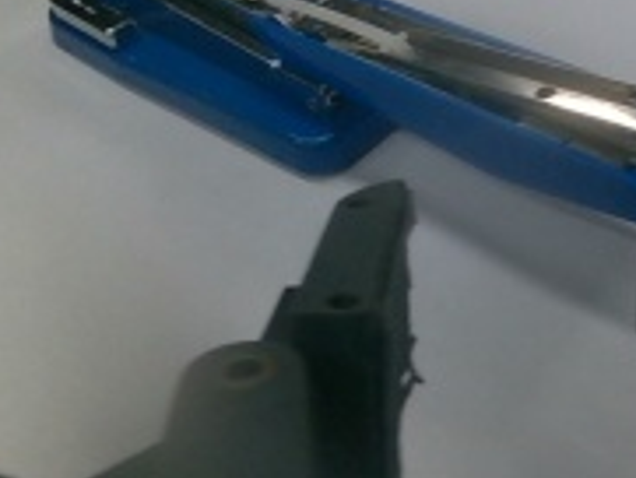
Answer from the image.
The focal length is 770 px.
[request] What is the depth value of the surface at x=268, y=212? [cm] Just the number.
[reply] 19.3
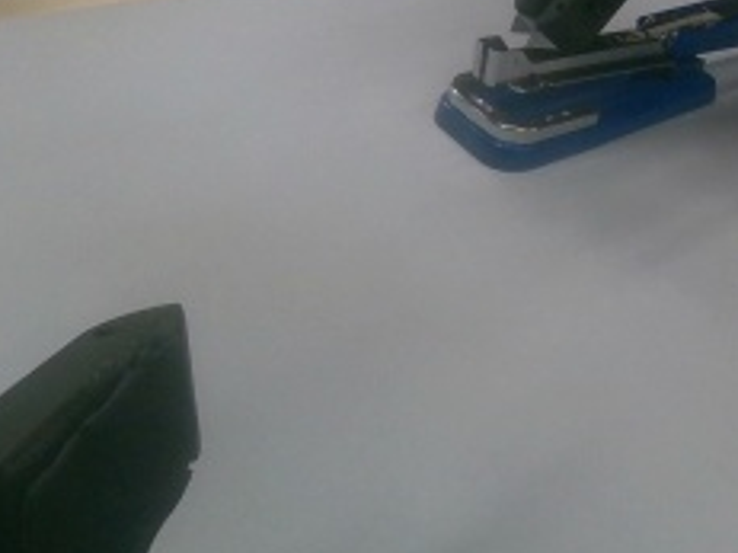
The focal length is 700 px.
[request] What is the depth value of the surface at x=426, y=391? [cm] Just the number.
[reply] 19.3
